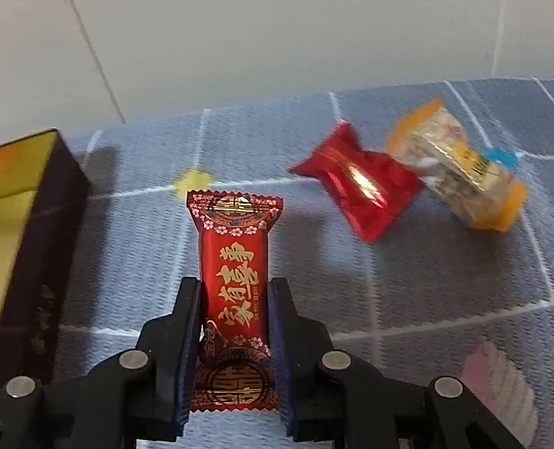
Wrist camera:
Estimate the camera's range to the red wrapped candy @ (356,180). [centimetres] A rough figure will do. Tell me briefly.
The red wrapped candy @ (356,180) sits 21 cm from the camera.
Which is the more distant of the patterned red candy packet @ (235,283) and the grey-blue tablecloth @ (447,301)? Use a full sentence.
Between the patterned red candy packet @ (235,283) and the grey-blue tablecloth @ (447,301), the one lying at greater depth is the grey-blue tablecloth.
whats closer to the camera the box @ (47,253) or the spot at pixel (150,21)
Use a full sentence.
The box @ (47,253) and the spot at pixel (150,21) differ in depth, and the closer of them is the box @ (47,253).
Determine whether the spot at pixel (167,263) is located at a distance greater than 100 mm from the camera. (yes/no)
Yes.
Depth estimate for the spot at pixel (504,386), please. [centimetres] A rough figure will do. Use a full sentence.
From where the picture was taken, the spot at pixel (504,386) is about 14 cm away.
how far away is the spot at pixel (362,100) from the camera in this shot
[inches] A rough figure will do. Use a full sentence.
The camera is separated from the spot at pixel (362,100) by 11 in.
